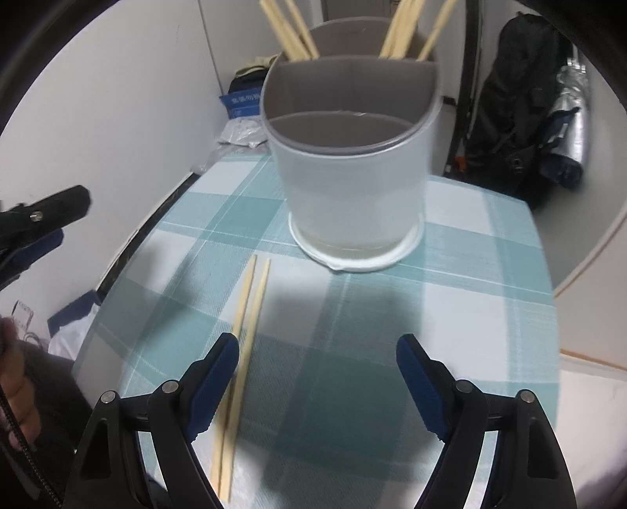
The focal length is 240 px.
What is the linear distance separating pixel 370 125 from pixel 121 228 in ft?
3.453

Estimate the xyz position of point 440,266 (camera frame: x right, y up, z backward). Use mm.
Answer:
(100, 5, -184)

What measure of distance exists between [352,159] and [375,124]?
1.09 inches

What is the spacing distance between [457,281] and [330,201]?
122 mm

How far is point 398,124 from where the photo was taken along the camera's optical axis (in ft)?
0.336

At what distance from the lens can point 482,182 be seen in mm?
357

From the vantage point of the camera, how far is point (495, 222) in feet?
0.674

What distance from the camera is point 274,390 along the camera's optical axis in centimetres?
14.1

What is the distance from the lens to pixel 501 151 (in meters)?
0.276

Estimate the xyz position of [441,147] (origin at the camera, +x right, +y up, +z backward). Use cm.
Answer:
(67.3, 68.9, -109.3)

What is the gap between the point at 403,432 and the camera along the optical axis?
11.8 centimetres

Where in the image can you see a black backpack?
(514, 102)

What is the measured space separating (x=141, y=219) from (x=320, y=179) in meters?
1.053

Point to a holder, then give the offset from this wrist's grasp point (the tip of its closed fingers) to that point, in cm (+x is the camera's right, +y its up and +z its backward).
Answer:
(356, 195), offset (1.9, 7.8, 0.1)

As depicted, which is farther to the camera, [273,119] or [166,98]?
[166,98]

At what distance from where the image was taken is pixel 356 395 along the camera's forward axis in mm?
135

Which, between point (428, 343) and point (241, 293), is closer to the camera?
point (428, 343)

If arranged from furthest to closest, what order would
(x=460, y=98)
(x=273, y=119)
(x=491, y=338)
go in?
(x=460, y=98), (x=491, y=338), (x=273, y=119)

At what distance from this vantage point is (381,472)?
0.104 metres
